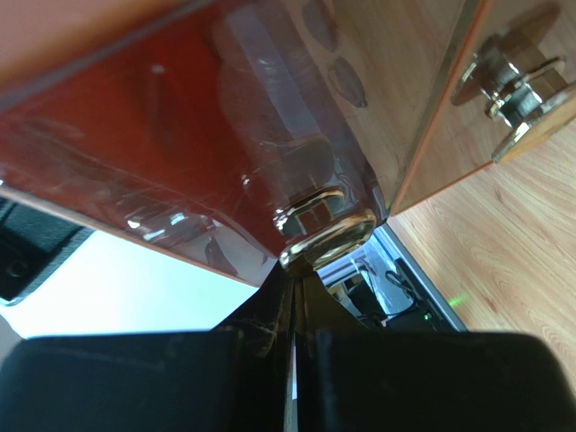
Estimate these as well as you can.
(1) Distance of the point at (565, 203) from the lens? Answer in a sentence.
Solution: It's 0.180 metres away.
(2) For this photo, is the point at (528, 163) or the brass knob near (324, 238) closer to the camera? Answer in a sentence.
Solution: The brass knob near (324, 238) is closer to the camera.
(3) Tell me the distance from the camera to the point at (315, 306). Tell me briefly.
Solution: Looks like 0.091 metres.
